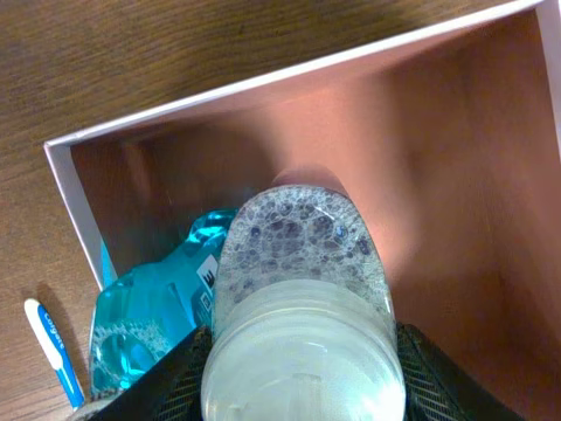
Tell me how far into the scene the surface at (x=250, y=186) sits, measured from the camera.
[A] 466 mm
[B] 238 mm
[B]
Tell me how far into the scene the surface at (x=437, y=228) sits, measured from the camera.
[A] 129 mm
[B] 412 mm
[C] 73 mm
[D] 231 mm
[D]
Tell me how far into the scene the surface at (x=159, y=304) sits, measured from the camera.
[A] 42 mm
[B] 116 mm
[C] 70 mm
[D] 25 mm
[B]
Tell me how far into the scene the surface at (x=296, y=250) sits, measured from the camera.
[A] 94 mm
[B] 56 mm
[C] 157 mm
[A]
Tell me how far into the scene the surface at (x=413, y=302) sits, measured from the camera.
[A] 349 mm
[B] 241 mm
[B]
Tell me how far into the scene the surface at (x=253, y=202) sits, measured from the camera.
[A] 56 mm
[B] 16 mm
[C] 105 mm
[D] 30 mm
[C]
